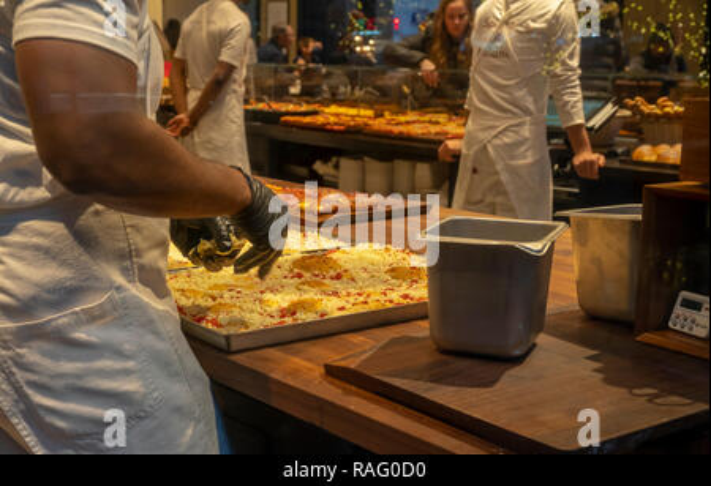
the food tray @ column 305, row 327 to the black latex glove @ column 258, row 229 straight line = 0.23 metres
camera proximity the black latex glove @ column 258, row 229 vs the sheet pan of pizza @ column 304, row 299 = the black latex glove
